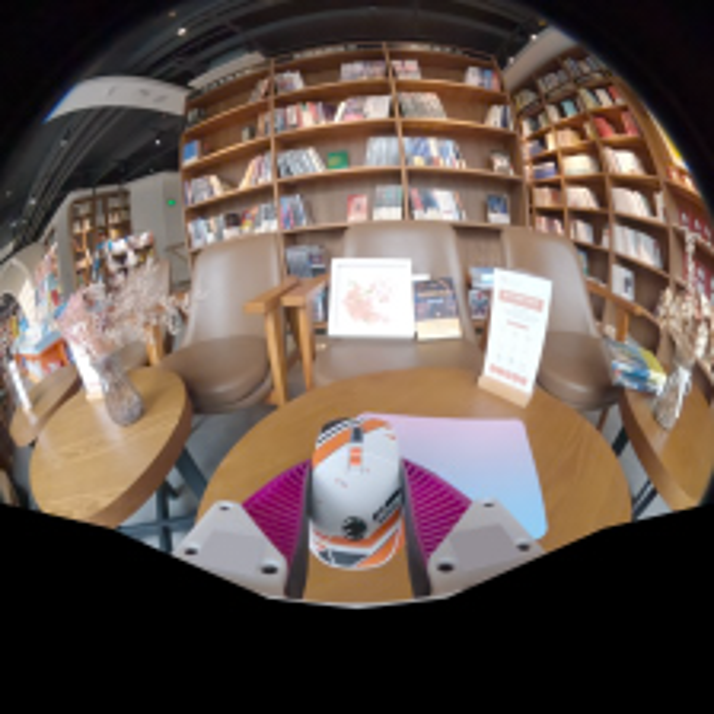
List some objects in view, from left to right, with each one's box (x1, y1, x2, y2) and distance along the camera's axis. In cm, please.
brown leather chair: [159, 233, 296, 414], 90.7 cm
round wooden side table: [198, 370, 631, 602], 19.7 cm
brown leather chair: [300, 220, 481, 386], 96.4 cm
book: [325, 150, 351, 169], 164.0 cm
white framed picture: [328, 258, 414, 338], 94.2 cm
book: [347, 194, 370, 223], 181.8 cm
pastel gradient mouse pad: [360, 411, 548, 539], 32.0 cm
book: [414, 277, 462, 341], 91.8 cm
white sign stand: [478, 268, 551, 408], 37.2 cm
book: [488, 194, 510, 223], 159.4 cm
brown leather chair: [500, 226, 618, 411], 70.6 cm

